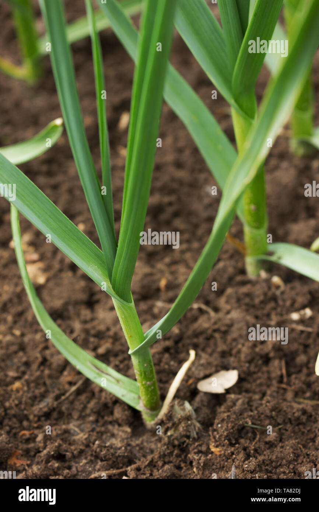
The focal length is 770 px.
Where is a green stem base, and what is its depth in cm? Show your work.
Pixel: (140, 360)
Edge pixels: (125, 305), (155, 417)
Apparent size = √((155 - 125)² + (417 - 305)²) = 116 px
True size ≈ 7.3 cm
Distance = focal length × true size / apparent size = 770 × 7.3 / 116 = 48.5 cm
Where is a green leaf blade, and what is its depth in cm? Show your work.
Pixel: (67, 344)
Edge pixels: (10, 207), (140, 410)
Apparent size = √((140 - 10)² + (410 - 207)²) = 241 px
True size ≈ 15.5 cm
Distance = focal length × true size / apparent size = 770 × 15.5 / 241 = 49.5 cm
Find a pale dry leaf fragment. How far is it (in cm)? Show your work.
Pixel: (218, 381)
Edge pixels: (197, 388), (237, 375)
Apparent size = √((237 - 197)² + (388 - 375)²) = 42 px
True size ≈ 2.9 cm
Distance = focal length × true size / apparent size = 770 × 2.9 / 42 = 53.2 cm
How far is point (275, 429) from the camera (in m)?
0.511
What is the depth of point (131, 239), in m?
0.423
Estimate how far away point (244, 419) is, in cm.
51.1
